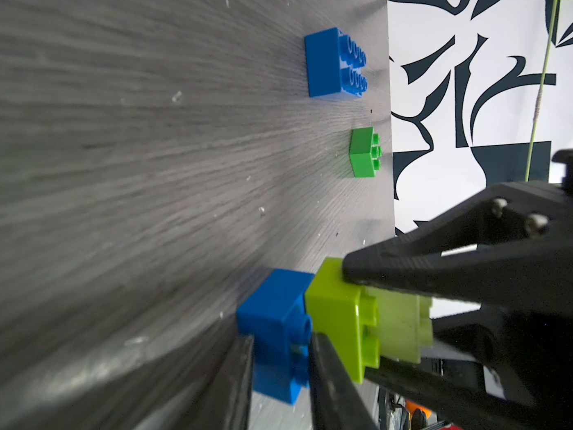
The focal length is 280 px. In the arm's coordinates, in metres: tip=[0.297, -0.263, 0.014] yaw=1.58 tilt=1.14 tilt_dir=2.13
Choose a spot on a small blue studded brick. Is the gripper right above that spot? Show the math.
Small blue studded brick: pixel (271, 312)
Going straight down, the gripper lands at: (265, 348)
Offset right in the picture ≈ -0.013 m (measured parallel to the ground, though from here the point appears right of the landing spot)
Offset up in the picture ≈ 0.018 m
Picture right, in the arm's axes = (cos(yaw), sin(yaw)) = (cos(1.58), sin(1.58)) = (-0.009, 1.000)
Picture up, in the arm's axes = (-sin(yaw), cos(yaw)) = (-1.000, -0.009)
Move = offset right * picture right + offset up * picture up = -0.013 * (-0.009, 1.000) + 0.018 * (-1.000, -0.009) = (-0.018, -0.013) m
Goal = tip + move = (0.297, -0.263) + (-0.018, -0.013) = (0.279, -0.276) m
Distance to move = sqrt((-0.018)^2 + (-0.013)^2) = 0.022 m
Lined up (within 0.02 m)? 0.022 >= 0.02, so no
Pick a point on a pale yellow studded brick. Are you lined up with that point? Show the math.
Pale yellow studded brick: pixel (403, 320)
Going straight down, the gripper lands at: (265, 348)
Offset right in the picture ≈ 0.020 m
Offset up in the picture ≈ 0.010 m
Picture right, in the arm's axes = (cos(yaw), sin(yaw)) = (cos(1.58), sin(1.58)) = (-0.009, 1.000)
Picture up, in the arm's axes = (-sin(yaw), cos(yaw)) = (-1.000, -0.009)
Move = offset right * picture right + offset up * picture up = 0.020 * (-0.009, 1.000) + 0.010 * (-1.000, -0.009) = (-0.010, 0.020) m
Goal = tip + move = (0.297, -0.263) + (-0.010, 0.020) = (0.287, -0.243) m
Distance to move = sqrt((-0.010)^2 + 0.020^2) = 0.022 m
Lined up (within 0.02 m)? 0.022 >= 0.02, so no
